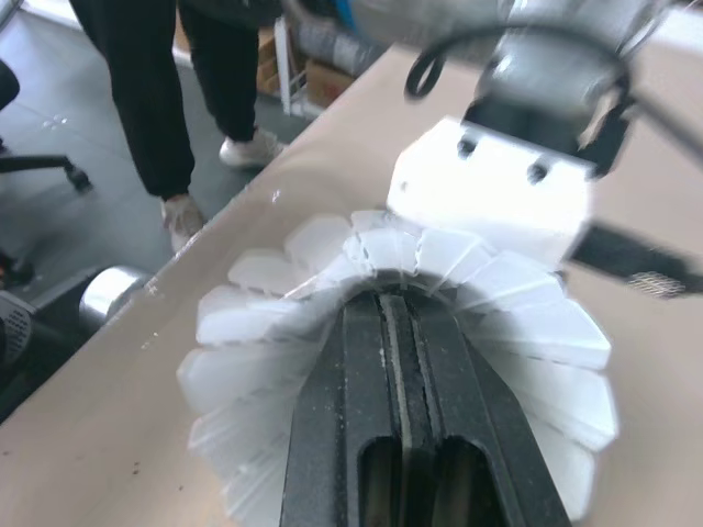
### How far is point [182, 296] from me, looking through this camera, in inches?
about 9.6 in

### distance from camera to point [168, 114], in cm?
about 88.8 cm

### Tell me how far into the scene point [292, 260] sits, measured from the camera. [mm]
about 98 mm

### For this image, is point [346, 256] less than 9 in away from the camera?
yes

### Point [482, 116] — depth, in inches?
about 6.1 in

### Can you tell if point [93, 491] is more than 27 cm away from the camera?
no

